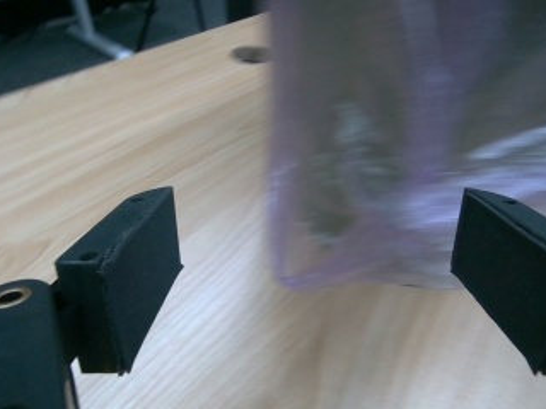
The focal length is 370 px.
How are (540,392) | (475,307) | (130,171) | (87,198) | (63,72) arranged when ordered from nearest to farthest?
(540,392) < (475,307) < (87,198) < (130,171) < (63,72)

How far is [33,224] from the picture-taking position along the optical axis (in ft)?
0.785

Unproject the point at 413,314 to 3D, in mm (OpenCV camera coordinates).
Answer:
(83, 64, 213)

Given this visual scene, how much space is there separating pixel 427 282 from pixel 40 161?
0.288 m

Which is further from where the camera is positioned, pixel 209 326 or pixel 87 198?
pixel 87 198

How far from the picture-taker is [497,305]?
0.081 metres

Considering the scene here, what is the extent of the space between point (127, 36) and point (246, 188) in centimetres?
200.7

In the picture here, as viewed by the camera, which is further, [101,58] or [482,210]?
[101,58]

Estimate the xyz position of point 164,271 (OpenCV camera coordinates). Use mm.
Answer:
(-26, 16, 90)

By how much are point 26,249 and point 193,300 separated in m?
0.108

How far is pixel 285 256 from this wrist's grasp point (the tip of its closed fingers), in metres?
0.126

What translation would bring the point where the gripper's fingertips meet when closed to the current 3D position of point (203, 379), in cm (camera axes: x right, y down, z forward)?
(-4.8, 7.9, 6.8)

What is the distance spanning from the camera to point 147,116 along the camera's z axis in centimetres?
33.3

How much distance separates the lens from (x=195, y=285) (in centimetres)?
21.6

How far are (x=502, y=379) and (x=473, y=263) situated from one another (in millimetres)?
147

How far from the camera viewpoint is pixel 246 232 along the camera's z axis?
24.7 cm

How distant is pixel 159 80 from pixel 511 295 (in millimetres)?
375

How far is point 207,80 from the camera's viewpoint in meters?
0.388

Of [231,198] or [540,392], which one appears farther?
[231,198]

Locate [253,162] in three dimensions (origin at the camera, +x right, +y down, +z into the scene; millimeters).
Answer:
(-15, -34, 299)

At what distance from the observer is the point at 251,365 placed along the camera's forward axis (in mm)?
186

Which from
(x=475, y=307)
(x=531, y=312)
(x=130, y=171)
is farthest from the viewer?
(x=130, y=171)

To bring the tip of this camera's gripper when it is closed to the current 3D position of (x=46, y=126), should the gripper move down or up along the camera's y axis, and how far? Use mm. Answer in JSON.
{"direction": "up", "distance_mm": 71}

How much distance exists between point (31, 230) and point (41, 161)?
0.071m

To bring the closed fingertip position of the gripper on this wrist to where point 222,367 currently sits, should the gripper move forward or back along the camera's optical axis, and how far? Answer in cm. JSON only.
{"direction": "forward", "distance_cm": 7.3}

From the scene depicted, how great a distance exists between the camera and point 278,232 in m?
0.248

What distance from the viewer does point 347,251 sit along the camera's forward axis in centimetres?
22.7
